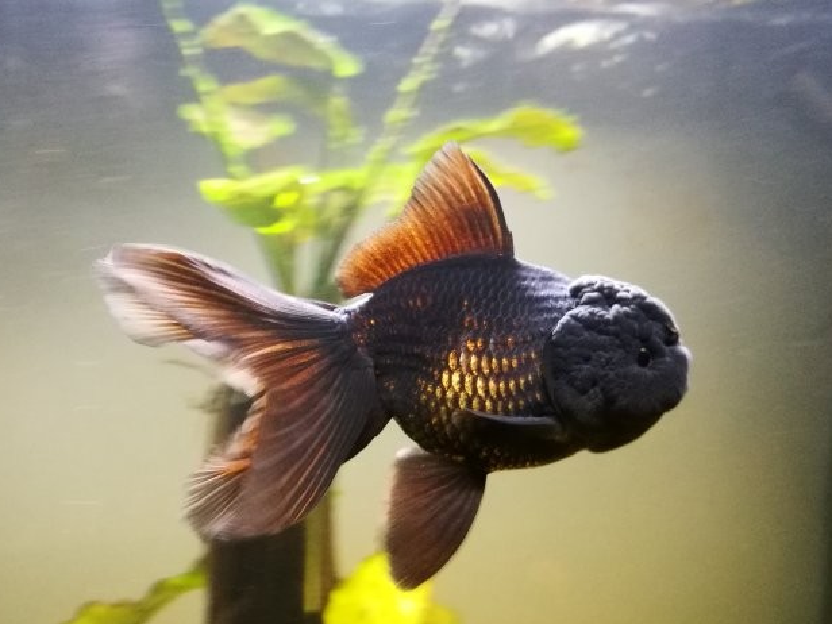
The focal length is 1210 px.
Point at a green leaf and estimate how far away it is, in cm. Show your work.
Position in the image: (505, 127)
Edges: (405, 149), (577, 123)
Span in pixels = √((577 − 405)² + (149 − 123)²) = 174 px
Physical span ≈ 5.0 cm
Depth = focal length × physical span ÷ span in pixels = 1210 × 5.0 ÷ 174 = 34.8 cm
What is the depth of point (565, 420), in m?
0.220
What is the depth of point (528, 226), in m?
0.492
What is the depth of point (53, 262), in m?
0.463
